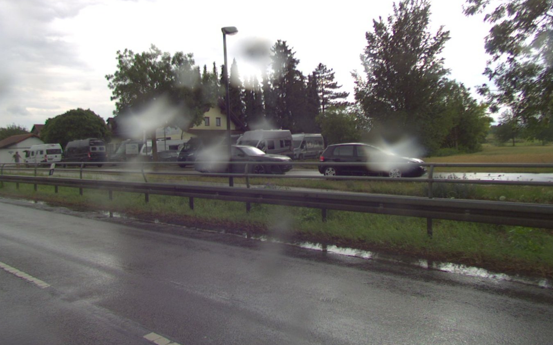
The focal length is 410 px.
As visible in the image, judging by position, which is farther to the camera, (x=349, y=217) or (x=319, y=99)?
(x=319, y=99)

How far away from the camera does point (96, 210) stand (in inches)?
454

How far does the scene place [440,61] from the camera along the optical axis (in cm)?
3451

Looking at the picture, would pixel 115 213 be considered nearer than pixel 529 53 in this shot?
Yes

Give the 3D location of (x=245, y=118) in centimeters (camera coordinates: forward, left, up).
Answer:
(6372, 503, 834)

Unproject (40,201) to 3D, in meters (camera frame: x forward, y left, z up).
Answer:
(13.89, 8.37, -1.02)

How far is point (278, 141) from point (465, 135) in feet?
113

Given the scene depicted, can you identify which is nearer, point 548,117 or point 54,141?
point 548,117

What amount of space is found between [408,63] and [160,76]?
19111mm

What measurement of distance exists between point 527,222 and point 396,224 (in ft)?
8.90

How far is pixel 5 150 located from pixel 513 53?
63146 millimetres

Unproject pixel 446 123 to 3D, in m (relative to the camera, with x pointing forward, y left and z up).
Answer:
(41.72, -16.69, 4.74)

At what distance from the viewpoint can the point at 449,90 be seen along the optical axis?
108 feet

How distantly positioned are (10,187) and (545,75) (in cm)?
2624

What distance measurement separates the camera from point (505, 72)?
61.3ft

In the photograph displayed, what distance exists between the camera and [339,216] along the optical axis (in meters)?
9.03

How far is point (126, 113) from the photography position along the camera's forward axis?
32.4 m

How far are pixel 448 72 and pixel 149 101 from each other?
2313 cm

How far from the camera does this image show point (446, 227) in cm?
798

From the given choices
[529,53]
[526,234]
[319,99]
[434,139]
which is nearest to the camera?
[526,234]

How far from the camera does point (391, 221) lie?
8.59m

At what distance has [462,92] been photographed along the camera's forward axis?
56132mm

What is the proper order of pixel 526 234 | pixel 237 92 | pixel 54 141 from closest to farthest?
pixel 526 234 < pixel 54 141 < pixel 237 92
